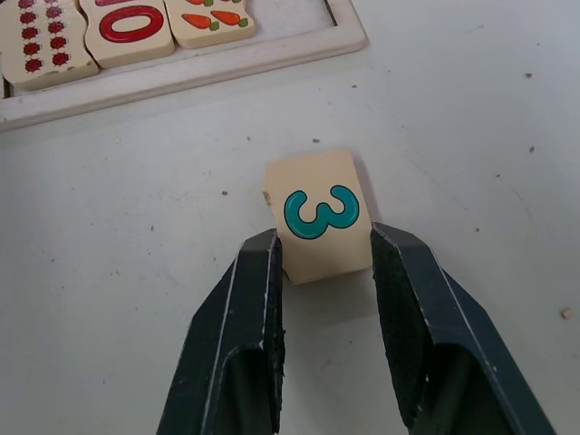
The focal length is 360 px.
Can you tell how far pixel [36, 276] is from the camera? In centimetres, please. about 9.9 cm
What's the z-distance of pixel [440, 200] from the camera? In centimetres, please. about 10.8 cm
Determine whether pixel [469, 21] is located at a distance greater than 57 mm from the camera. yep
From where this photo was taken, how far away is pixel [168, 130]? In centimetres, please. about 11.4 cm
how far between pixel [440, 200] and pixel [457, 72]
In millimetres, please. about 49 mm
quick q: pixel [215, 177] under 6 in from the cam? yep
